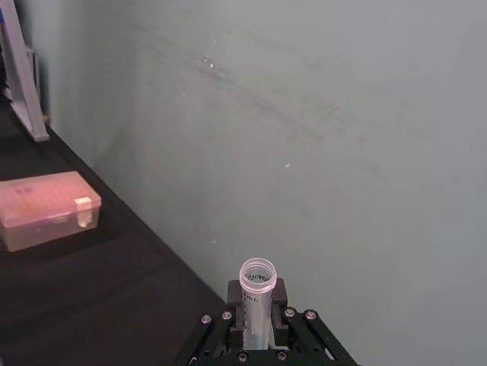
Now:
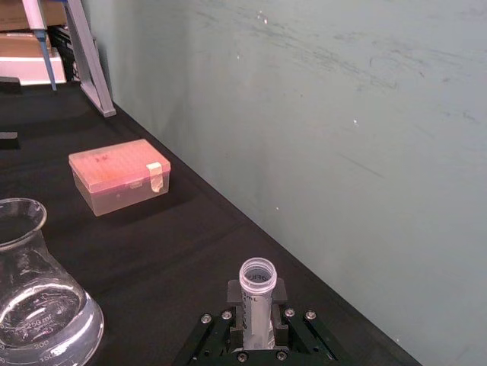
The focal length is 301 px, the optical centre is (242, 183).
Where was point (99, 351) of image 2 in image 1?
out of view
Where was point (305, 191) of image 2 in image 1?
[241, 227]
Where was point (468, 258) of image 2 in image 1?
[379, 295]
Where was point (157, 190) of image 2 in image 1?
[84, 225]
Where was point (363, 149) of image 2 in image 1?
[293, 191]
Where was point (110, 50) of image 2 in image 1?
[52, 68]
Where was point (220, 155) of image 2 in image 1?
[160, 185]
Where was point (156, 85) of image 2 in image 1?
[99, 109]
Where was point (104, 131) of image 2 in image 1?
[32, 157]
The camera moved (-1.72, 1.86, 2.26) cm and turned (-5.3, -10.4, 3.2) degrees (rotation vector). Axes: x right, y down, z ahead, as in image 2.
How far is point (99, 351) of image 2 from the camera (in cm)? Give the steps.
Same point in image 1: out of view, so can't triangulate
Estimated depth ≈ 27.3 cm
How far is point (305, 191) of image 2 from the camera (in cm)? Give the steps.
Same point in image 1: (241, 227)
Lens distortion: small
Without the rotation = (241, 227) rotated by (5.3, 10.4, -3.2) degrees = (298, 198)
Disparity in x = 298 - 305 = -7 px, too small to triangulate
Estimated depth ≈ 83.1 cm
